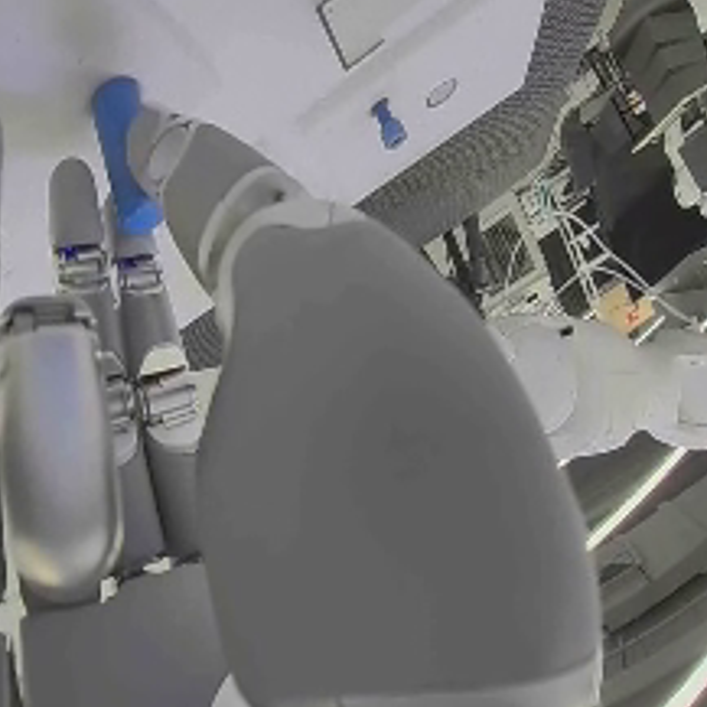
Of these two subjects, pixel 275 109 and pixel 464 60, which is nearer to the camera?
pixel 275 109

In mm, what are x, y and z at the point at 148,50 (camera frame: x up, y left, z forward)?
(79, 63, 116)

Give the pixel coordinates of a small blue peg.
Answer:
[122,148]

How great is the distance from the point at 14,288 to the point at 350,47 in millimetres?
190

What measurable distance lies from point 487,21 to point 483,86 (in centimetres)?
7.5

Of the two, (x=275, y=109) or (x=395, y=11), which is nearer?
(x=395, y=11)

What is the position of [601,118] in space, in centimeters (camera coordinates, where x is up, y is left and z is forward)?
(83.5, -121.8, 183.5)

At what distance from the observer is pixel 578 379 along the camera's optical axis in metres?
0.39

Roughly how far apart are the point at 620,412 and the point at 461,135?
0.866ft

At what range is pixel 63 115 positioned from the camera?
11.5cm

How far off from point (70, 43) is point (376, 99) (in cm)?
16.1

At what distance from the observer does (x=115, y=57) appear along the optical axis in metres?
0.11

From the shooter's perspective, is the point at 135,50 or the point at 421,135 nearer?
the point at 135,50

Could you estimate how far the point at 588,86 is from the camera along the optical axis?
179.7cm

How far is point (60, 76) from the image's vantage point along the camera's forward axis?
0.334 feet

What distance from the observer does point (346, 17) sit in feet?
0.43

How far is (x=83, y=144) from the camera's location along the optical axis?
0.432 ft

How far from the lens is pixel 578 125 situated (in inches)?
64.88
